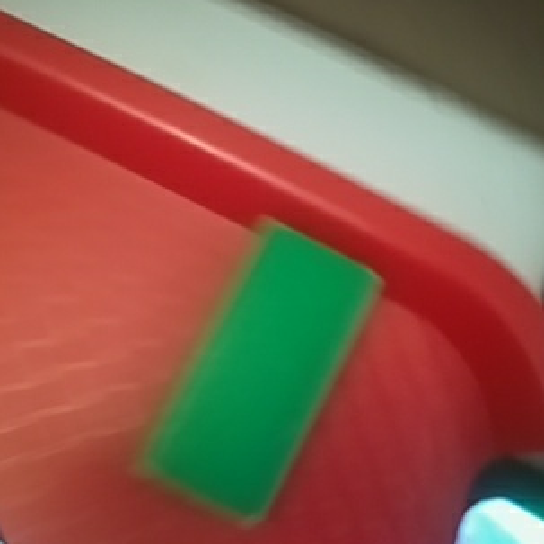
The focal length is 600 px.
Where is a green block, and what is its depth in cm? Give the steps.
Position in the image: (241, 412)
Opposite edges: (197, 498), (325, 248)
Size in pixels = sqrt((325 - 197)^2 + (498 - 248)^2) = 281 px
Actual size: about 6.2 cm
Depth = focal length * actual size / size in pixels = 600 * 6.2 / 281 = 13.2 cm
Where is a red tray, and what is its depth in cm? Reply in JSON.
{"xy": [51, 214], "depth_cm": 14.5}
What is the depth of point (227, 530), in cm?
13.9
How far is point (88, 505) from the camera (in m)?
0.136
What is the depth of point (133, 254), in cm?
14.6
